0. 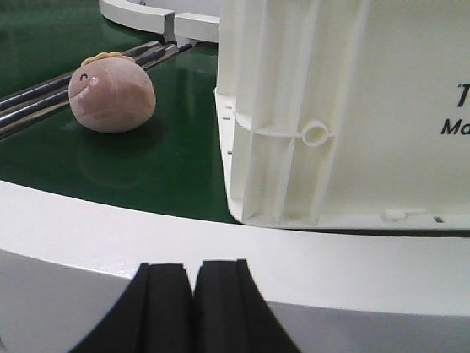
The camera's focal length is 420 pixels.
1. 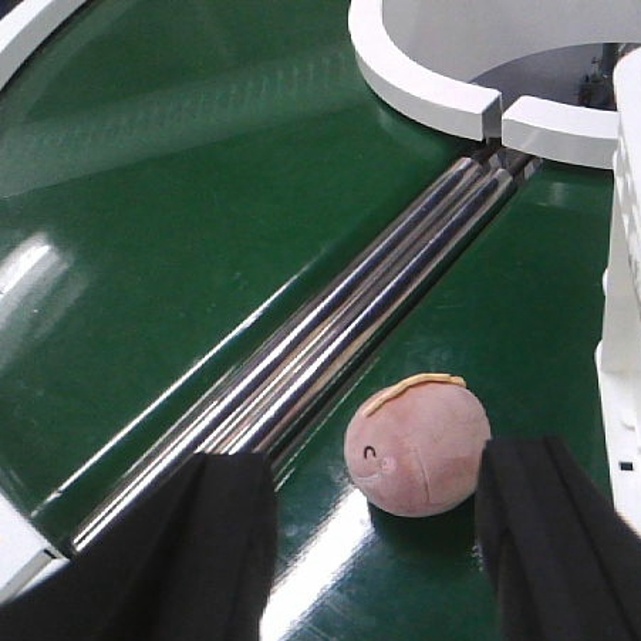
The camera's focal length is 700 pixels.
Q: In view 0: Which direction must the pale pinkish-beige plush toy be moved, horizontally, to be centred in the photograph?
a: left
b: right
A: b: right
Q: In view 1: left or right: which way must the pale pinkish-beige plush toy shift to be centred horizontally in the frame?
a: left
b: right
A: a: left
